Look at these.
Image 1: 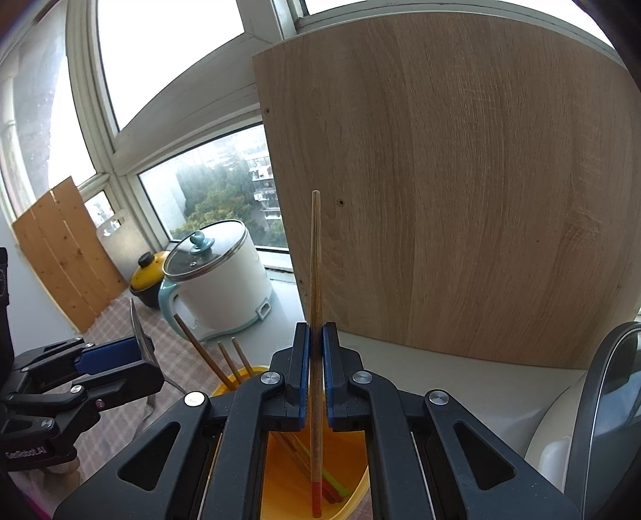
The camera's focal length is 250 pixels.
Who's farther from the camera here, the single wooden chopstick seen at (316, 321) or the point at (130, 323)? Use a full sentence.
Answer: Of the single wooden chopstick seen at (316, 321) and the point at (130, 323), the more remote from the camera is the point at (130, 323).
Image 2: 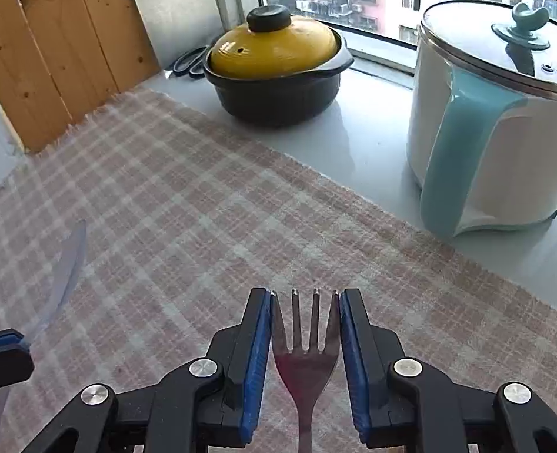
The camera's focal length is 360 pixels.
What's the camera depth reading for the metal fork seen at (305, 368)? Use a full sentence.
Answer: Looking through the camera, the metal fork seen at (305, 368) is about 0.120 meters away.
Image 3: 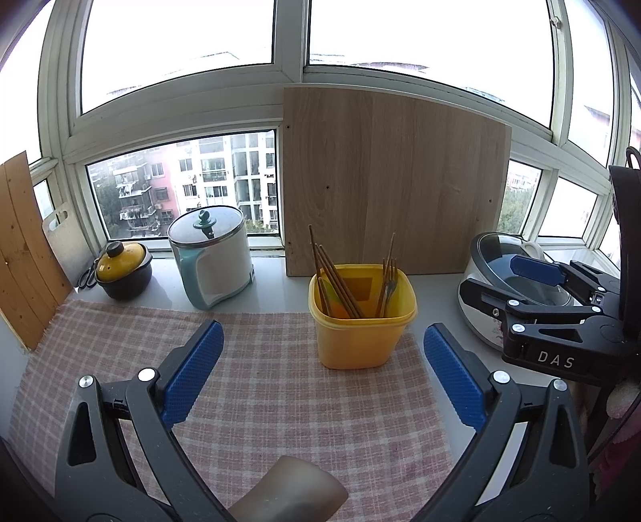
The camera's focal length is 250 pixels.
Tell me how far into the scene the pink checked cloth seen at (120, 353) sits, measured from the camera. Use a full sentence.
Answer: From the viewpoint of this photo, the pink checked cloth seen at (120, 353) is 0.338 meters away.
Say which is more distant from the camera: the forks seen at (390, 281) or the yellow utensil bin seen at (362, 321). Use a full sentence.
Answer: Of the two, the forks seen at (390, 281) and the yellow utensil bin seen at (362, 321), the farther is the forks.
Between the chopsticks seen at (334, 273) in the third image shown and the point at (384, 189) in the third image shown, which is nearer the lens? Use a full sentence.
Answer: Measured from the camera, the closer of the point at (384, 189) in the third image shown and the chopsticks seen at (334, 273) in the third image shown is the chopsticks seen at (334, 273) in the third image shown.
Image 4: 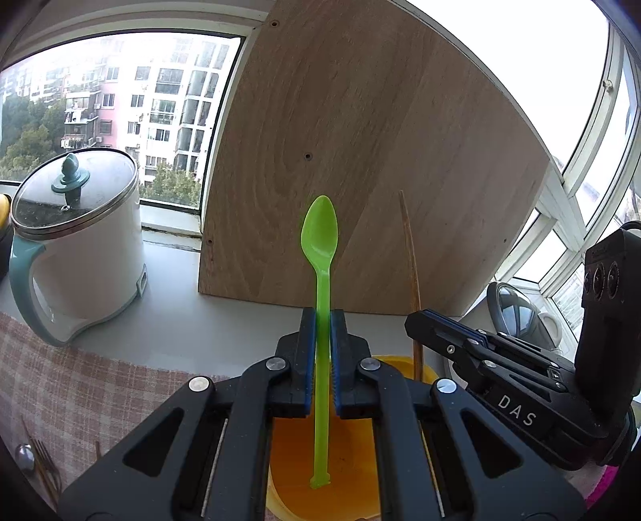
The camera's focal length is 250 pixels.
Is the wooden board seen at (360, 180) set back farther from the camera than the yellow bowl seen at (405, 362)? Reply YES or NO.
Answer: YES
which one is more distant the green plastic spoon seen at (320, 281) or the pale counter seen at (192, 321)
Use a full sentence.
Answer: Checking the green plastic spoon seen at (320, 281) against the pale counter seen at (192, 321), the farther from the camera turns out to be the pale counter.
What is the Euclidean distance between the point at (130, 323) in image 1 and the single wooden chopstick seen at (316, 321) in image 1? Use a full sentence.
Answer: Going straight from the point at (130, 323) in image 1 to the single wooden chopstick seen at (316, 321) in image 1 covers 0.661 meters.
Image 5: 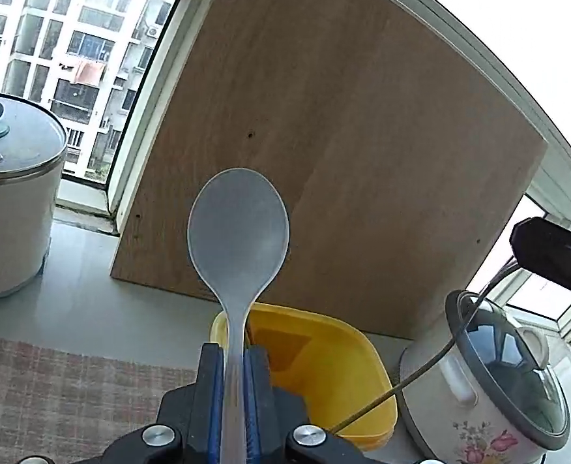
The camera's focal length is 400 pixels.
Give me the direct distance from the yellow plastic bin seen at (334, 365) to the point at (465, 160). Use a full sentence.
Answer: The point at (465, 160) lies at a distance from the yellow plastic bin seen at (334, 365) of about 0.344 meters.
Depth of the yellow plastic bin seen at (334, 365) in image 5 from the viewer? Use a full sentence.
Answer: The distance from the camera to the yellow plastic bin seen at (334, 365) in image 5 comes out to 0.339 meters.
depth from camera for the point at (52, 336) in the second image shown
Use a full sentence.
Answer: The point at (52, 336) in the second image shown lies at roughly 0.276 meters from the camera.
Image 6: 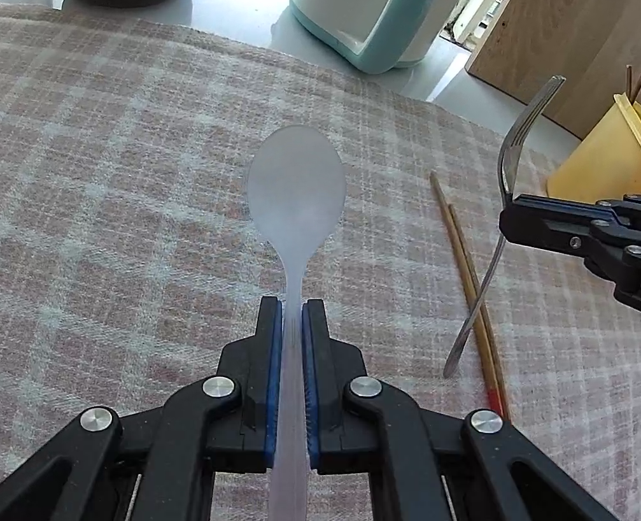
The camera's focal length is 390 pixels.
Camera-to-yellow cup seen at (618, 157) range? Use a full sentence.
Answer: The estimated depth of the yellow cup seen at (618, 157) from the camera is 0.276 meters.
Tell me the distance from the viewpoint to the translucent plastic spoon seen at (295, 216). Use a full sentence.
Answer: The translucent plastic spoon seen at (295, 216) is at a depth of 0.137 meters.
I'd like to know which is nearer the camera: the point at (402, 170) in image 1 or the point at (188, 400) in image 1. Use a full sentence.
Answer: The point at (402, 170) in image 1 and the point at (188, 400) in image 1 differ in depth, and the closer of them is the point at (188, 400) in image 1.
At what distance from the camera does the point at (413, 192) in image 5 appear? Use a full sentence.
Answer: In camera coordinates, the point at (413, 192) in image 5 has a depth of 0.505 meters.
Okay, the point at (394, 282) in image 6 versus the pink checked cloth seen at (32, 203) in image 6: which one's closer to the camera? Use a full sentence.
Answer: Of the pink checked cloth seen at (32, 203) in image 6 and the point at (394, 282) in image 6, the one nearer the lens is the pink checked cloth seen at (32, 203) in image 6.
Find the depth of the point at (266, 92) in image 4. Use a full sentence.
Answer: The camera sees the point at (266, 92) in image 4 at a depth of 0.190 meters.
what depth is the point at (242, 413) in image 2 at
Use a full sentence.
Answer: The point at (242, 413) in image 2 lies at roughly 0.071 meters from the camera.
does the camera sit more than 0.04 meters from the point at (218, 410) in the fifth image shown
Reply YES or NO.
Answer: YES
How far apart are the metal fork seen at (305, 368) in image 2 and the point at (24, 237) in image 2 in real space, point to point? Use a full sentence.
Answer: Going straight from the metal fork seen at (305, 368) in image 2 to the point at (24, 237) in image 2 covers 0.399 meters.
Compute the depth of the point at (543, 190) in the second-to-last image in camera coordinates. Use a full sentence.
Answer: The depth of the point at (543, 190) in the second-to-last image is 0.694 meters.
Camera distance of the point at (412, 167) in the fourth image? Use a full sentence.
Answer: The point at (412, 167) in the fourth image is at a depth of 0.266 meters.
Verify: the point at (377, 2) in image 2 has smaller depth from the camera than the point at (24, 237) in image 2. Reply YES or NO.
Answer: NO
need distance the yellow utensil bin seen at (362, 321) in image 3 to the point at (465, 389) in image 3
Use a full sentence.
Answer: The actual distance between the yellow utensil bin seen at (362, 321) in image 3 and the point at (465, 389) in image 3 is close to 0.218 meters.
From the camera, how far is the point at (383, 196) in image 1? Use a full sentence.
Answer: Looking through the camera, the point at (383, 196) in image 1 is about 0.241 meters away.
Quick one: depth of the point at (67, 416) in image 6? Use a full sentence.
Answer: The distance from the camera to the point at (67, 416) in image 6 is 0.144 meters.
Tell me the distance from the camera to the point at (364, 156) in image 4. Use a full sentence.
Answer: In camera coordinates, the point at (364, 156) in image 4 has a depth of 0.247 meters.
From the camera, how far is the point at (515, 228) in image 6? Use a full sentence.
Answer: The distance from the camera to the point at (515, 228) in image 6 comes out to 0.156 meters.
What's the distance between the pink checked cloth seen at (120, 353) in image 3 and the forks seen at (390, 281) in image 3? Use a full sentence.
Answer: A string stretched from the pink checked cloth seen at (120, 353) in image 3 to the forks seen at (390, 281) in image 3 would measure 0.532 meters.
